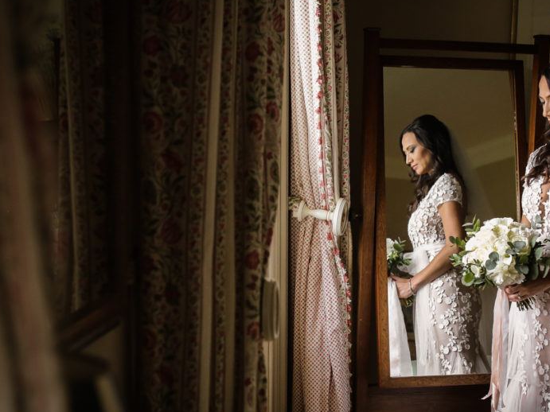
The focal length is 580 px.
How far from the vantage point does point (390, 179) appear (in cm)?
248

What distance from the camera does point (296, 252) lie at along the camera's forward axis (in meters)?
2.19

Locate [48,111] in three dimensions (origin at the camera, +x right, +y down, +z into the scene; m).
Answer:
(-0.31, -0.13, 0.83)

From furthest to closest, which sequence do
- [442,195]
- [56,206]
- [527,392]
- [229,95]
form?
1. [442,195]
2. [527,392]
3. [229,95]
4. [56,206]

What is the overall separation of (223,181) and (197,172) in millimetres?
81

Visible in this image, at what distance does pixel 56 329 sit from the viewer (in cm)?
81

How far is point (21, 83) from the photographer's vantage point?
55 cm

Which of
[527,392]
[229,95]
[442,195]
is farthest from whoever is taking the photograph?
[442,195]

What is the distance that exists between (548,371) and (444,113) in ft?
3.73

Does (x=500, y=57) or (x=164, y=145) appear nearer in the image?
(x=164, y=145)

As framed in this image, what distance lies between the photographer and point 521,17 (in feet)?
9.08

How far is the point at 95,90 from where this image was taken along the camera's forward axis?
3.17 feet

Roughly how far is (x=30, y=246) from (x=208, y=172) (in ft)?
1.54

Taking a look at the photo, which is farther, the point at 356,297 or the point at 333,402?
the point at 356,297

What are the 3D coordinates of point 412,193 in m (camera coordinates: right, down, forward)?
(0.60, -0.05, 2.47)

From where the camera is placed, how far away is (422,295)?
2473 mm

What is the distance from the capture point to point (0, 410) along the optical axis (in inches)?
19.8

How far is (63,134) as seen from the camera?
87 cm

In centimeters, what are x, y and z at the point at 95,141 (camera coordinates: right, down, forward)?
(-29, -11, 97)

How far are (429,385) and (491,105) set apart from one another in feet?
4.18

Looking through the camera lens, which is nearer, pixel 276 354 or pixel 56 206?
pixel 56 206

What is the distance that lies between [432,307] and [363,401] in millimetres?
501

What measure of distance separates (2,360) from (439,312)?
2.20m
